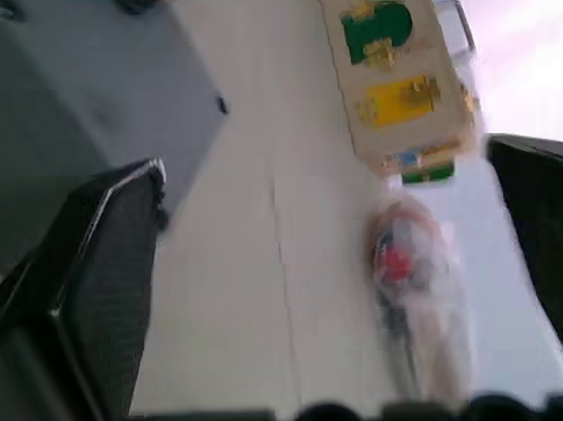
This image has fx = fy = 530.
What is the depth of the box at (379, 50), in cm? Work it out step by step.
Physical size: about 11.5 cm
Opposite edges: (335, 63), (442, 33)
Apparent size = sqrt((442 - 335)^2 + (63 - 33)^2) = 111 px
Depth = focal length * physical size / apparent size = 530 * 11.5 / 111 = 54.9 cm
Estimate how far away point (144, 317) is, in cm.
8.9
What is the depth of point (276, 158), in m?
0.352
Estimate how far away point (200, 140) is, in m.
0.167
